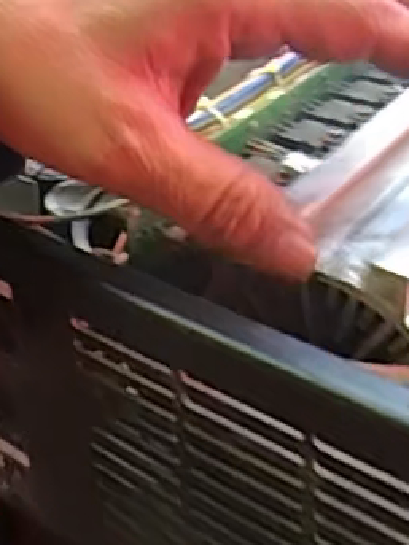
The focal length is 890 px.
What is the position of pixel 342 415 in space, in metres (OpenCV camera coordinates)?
(0.034, 0.035, 0.228)

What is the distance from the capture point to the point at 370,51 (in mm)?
252

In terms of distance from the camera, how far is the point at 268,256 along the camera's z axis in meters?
0.25

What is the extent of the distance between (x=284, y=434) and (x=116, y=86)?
0.10 m

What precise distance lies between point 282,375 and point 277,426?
0.02 m

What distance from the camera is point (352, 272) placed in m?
0.28

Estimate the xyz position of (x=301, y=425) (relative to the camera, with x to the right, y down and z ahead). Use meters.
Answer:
(0.025, 0.039, 0.239)

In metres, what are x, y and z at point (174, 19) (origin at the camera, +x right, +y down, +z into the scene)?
(-0.008, -0.068, 0.233)

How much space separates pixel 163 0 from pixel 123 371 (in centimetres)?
11.2

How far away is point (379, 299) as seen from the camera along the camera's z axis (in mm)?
272

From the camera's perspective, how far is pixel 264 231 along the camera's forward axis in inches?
9.78

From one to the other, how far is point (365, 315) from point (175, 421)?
0.07 meters

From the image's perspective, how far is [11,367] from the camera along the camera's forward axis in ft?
1.05

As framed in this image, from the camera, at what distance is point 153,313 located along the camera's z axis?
0.26m

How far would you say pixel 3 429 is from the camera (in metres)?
0.35

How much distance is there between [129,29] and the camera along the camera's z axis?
232 mm

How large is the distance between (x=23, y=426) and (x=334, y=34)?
0.19 meters
